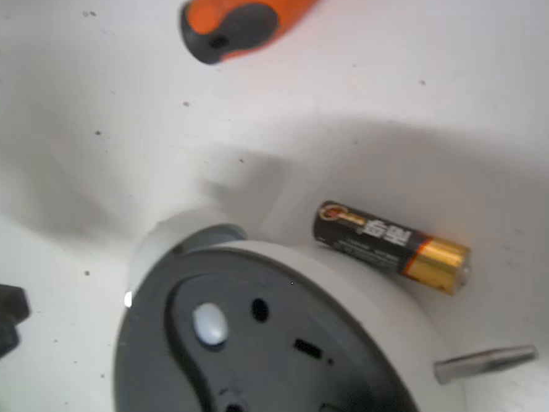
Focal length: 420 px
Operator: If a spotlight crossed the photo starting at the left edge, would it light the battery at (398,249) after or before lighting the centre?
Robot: after
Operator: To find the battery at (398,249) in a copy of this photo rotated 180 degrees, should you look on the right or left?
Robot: left
